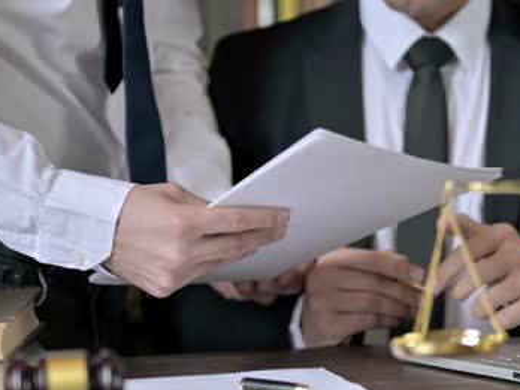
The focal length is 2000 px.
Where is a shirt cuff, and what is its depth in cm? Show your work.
Position in the image: (81, 220)
Endpoints: (57, 265), (100, 177)
Size in the image = √((100 - 57)² + (265 - 177)²) = 98 px
Physical size ≈ 8.1 cm
Distance = focal length · physical size / size in the image = 2000 · 8.1 / 98 = 165.3 cm
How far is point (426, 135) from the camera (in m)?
2.137
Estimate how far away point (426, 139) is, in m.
2.137
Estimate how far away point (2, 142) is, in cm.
164.2
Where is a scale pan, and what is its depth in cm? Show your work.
Position in the image: (446, 342)
Endpoints: (392, 345), (504, 339)
Size in the image = √((504 - 392)² + (345 - 339)²) = 112 px
Physical size ≈ 7.3 cm
Distance = focal length · physical size / size in the image = 2000 · 7.3 / 112 = 130.4 cm
